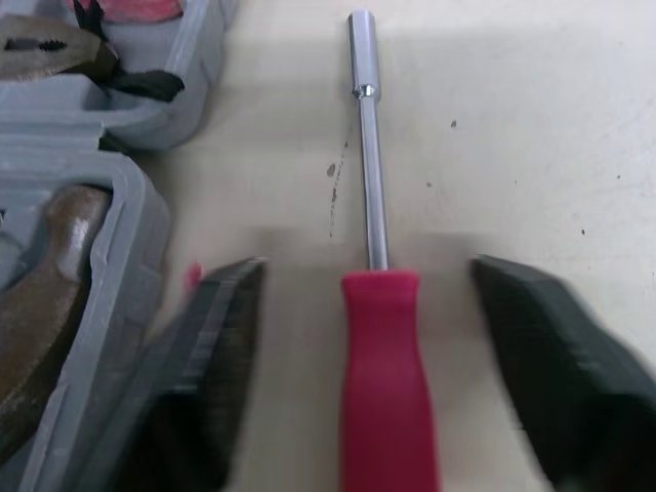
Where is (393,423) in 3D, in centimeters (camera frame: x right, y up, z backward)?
(1.4, -3.8, -8.4)

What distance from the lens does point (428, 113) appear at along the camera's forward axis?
0.121 m

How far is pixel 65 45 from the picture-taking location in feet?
0.420

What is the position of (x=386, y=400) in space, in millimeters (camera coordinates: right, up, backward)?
(13, -33, -85)

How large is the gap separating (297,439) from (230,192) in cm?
6.9

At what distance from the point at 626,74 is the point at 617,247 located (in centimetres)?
5.6

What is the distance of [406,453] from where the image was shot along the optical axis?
8.1cm

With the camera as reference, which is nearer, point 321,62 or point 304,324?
point 304,324

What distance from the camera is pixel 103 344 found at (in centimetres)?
8.9

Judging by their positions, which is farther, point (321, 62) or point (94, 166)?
point (321, 62)

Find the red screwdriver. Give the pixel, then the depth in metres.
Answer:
(380, 379), 0.087 metres

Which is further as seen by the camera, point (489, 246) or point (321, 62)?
point (321, 62)

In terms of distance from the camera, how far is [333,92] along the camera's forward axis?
126 millimetres

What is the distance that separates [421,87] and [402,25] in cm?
2.7

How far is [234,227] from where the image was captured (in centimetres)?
11.4

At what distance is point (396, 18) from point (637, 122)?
8.0 cm

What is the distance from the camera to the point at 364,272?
10.7 centimetres

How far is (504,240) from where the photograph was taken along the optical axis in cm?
10.6
